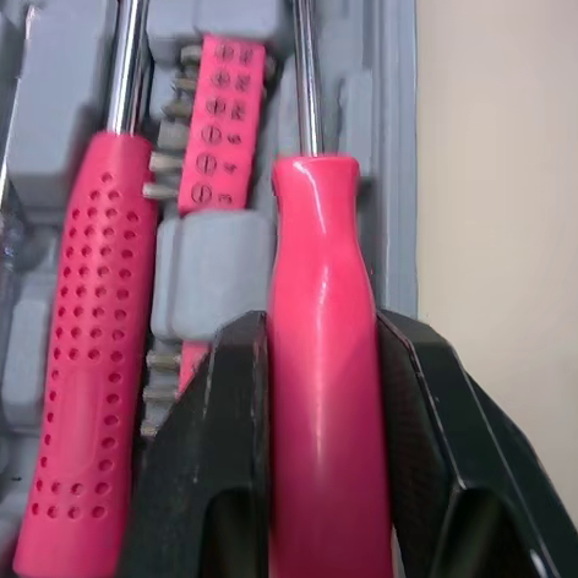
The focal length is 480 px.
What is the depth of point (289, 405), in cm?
8.1
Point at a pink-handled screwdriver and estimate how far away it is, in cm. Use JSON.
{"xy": [86, 366], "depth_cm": 10.0}
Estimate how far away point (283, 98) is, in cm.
12.2
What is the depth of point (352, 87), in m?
0.123
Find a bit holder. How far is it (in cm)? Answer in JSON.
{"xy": [217, 135], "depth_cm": 11.0}
